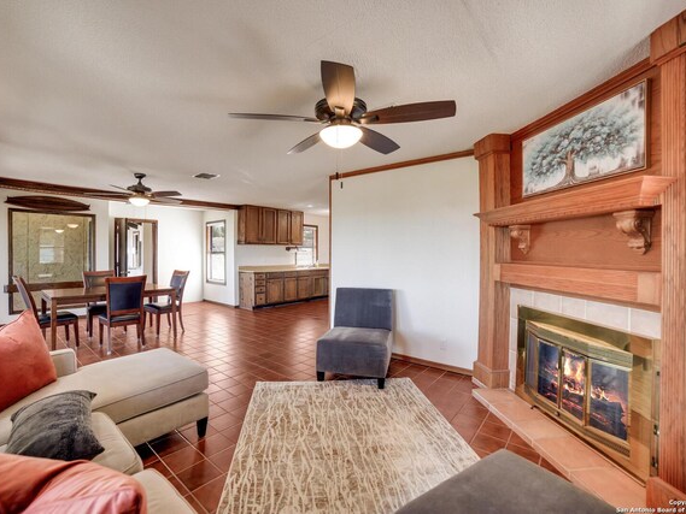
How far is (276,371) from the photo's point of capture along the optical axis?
11.1 feet

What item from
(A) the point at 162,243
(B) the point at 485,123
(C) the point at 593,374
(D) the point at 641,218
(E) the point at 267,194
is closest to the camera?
(D) the point at 641,218

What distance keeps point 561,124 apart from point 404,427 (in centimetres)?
249

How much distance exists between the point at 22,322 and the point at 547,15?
10.7 ft

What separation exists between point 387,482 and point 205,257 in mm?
7204

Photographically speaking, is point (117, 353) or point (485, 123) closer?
point (485, 123)

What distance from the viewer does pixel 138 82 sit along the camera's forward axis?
75.2 inches

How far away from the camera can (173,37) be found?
152cm

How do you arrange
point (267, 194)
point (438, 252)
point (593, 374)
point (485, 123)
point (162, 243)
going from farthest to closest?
point (162, 243), point (267, 194), point (438, 252), point (485, 123), point (593, 374)

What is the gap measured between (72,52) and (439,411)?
3.39m

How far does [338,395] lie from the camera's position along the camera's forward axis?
9.20 feet

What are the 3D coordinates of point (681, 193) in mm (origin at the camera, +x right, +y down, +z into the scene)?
(1557, -294, 1483)

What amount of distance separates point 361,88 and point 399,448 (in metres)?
2.37

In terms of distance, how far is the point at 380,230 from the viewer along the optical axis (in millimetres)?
3849

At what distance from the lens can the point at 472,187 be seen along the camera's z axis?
3244 mm

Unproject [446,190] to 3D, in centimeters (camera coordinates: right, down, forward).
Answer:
(111, -72, 340)

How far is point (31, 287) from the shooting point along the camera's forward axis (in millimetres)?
5053

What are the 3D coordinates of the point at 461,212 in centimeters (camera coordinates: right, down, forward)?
(123, -47, 331)

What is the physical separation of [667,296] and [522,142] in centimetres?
165

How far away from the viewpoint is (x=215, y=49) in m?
1.62

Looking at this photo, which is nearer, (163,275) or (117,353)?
(117,353)

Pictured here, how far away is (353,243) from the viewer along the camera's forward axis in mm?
4038

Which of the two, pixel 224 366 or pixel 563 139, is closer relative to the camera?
pixel 563 139
